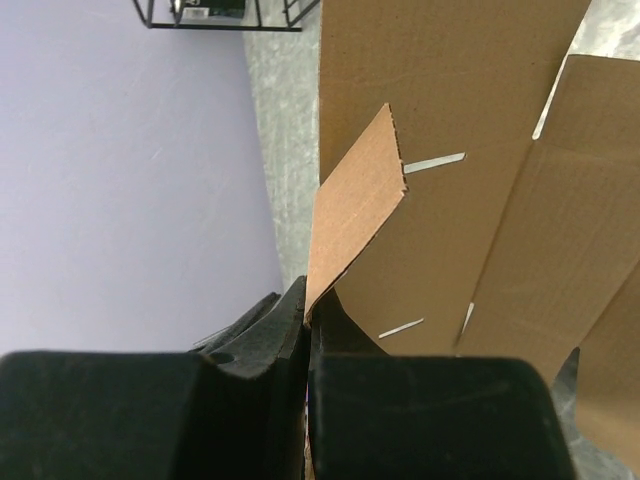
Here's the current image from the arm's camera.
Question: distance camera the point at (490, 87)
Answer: 153 millimetres

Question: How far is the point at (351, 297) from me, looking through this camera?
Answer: 180 millimetres

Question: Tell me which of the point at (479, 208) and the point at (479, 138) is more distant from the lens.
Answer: the point at (479, 208)

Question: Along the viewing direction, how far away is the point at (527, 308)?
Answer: 223 millimetres

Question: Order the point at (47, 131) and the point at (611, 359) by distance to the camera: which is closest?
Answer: the point at (611, 359)

